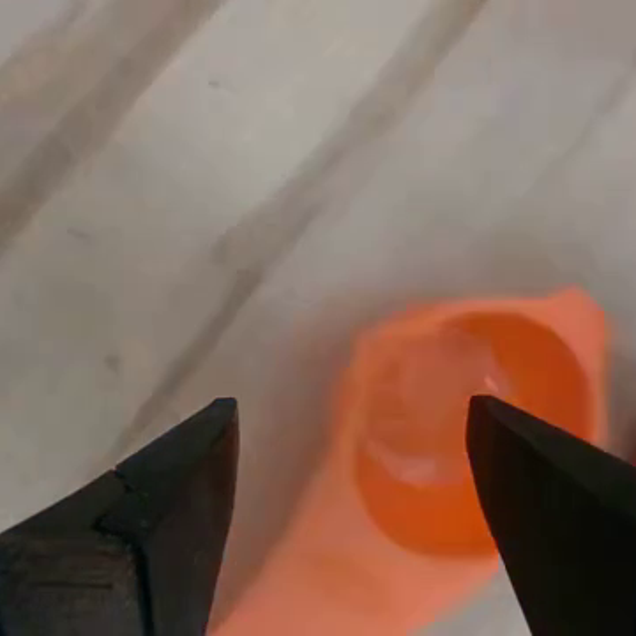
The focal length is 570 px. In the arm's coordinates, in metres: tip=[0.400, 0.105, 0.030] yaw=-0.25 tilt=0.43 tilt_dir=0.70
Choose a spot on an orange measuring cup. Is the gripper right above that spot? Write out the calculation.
Orange measuring cup: at (382, 557)
Where the gripper would land: (342, 414)
Error right in the image ≈ 0.010 m
Error up in the image ≈ -0.031 m
Image right, in the arm's axes = (cos(yaw), sin(yaw)) = (cos(-0.25), sin(-0.25)) = (0.969, -0.247)
Image up, in the arm's axes = (-sin(yaw), cos(yaw)) = (0.247, 0.969)
Move = error right × image right + error up × image up = 0.010 × (0.969, -0.247) + (-0.031) × (0.247, 0.969) = (0.002, -0.033) m
Target = tip + move = (0.400, 0.105) + (0.002, -0.033) = (0.402, 0.072) m
Distance to move = √(0.002² + (-0.033)²) = 0.033 m
Lined up (within 0.02 m)? 0.033 ≥ 0.02, so no
